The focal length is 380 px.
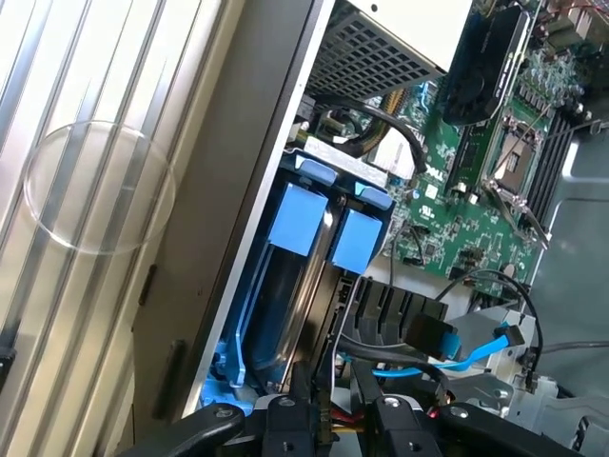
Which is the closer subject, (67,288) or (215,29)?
(67,288)

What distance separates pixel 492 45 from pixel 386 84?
172 millimetres

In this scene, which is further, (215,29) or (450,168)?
(450,168)

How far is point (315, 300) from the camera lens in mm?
172

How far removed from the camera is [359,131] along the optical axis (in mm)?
265

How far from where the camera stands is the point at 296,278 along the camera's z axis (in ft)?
0.573

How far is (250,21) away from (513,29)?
0.678 feet

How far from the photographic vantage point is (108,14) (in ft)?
0.838

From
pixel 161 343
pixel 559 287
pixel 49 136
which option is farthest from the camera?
pixel 559 287

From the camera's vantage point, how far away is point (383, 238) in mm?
177

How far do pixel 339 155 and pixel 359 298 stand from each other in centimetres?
12.2

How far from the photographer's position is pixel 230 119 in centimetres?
19.8

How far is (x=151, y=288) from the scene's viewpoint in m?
0.253

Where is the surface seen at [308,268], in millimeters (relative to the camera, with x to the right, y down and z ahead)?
(2, 16, 172)

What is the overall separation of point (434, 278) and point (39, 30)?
1.296ft

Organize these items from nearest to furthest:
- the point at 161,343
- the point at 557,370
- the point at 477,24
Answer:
the point at 161,343 → the point at 477,24 → the point at 557,370

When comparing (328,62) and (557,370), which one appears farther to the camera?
(557,370)

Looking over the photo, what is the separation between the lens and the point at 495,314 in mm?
321

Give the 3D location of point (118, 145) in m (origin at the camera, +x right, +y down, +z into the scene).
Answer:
(-0.134, -0.063, 0.268)

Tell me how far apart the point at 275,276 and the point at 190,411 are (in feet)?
0.239

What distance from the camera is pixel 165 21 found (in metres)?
0.271

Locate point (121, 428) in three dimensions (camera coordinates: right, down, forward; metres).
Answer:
(-0.144, 0.155, 0.293)

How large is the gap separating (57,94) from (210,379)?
21.6 centimetres
